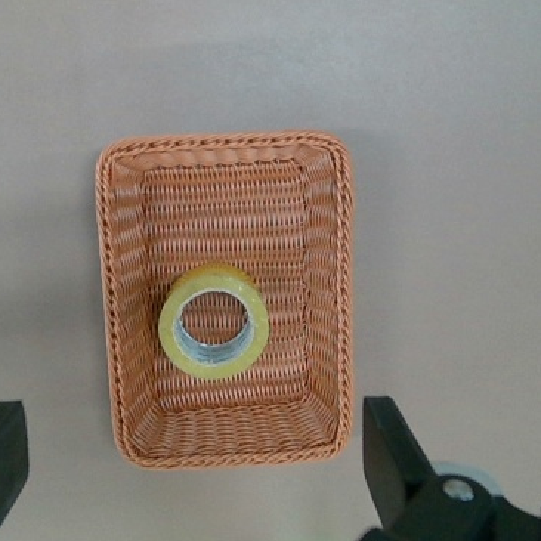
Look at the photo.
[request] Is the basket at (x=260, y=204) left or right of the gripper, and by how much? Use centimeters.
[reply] 4.5 cm to the right
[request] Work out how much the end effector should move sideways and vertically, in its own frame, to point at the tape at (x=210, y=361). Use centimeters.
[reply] 0.8 cm to the left, then 15.5 cm down
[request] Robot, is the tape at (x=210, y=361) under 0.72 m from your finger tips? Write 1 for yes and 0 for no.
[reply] 1
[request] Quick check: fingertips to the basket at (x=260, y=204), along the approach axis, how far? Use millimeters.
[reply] 445 mm
